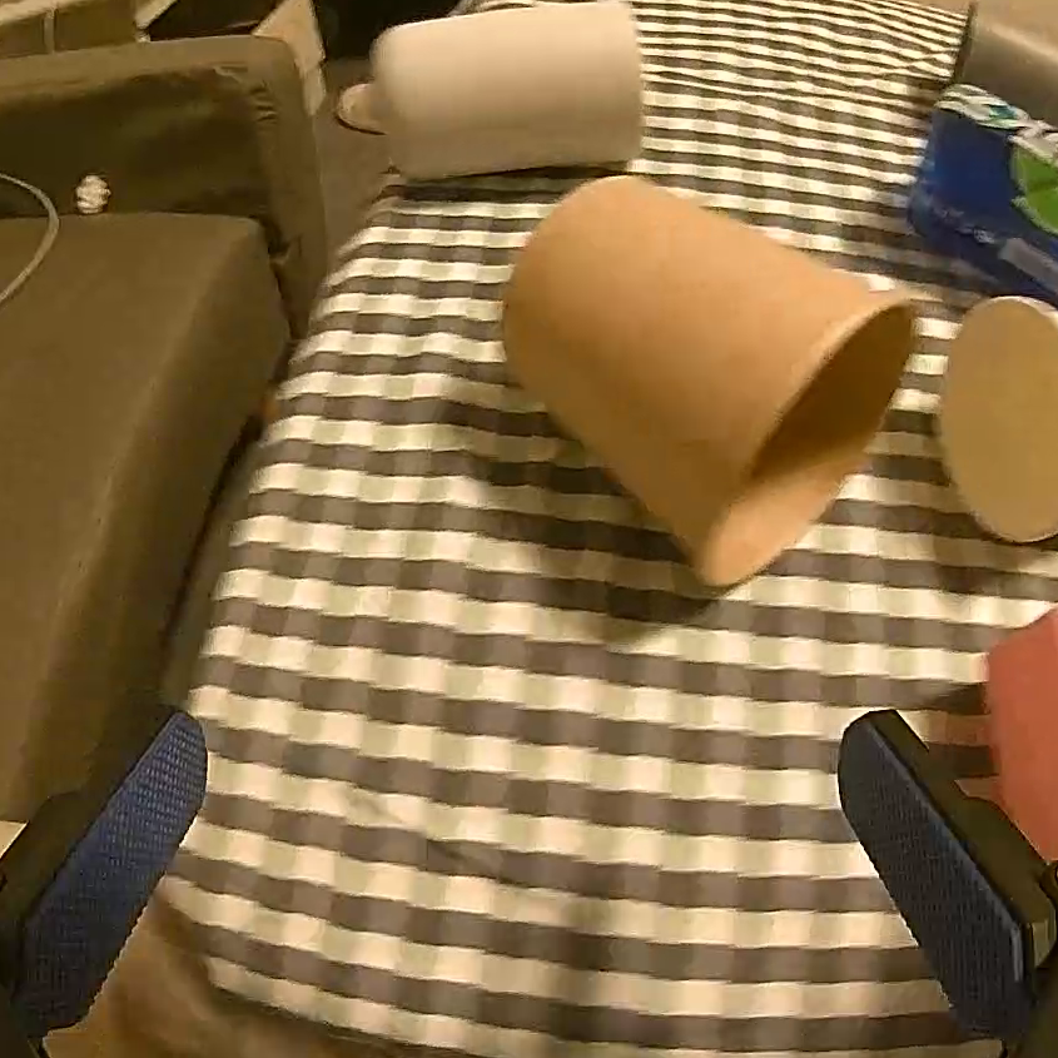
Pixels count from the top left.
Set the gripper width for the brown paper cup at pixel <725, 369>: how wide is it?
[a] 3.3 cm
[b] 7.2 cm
[b]
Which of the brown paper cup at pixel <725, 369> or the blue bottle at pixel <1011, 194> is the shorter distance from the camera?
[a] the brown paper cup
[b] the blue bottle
[a]
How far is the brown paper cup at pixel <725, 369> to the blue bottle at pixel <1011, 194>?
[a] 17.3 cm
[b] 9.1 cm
[a]
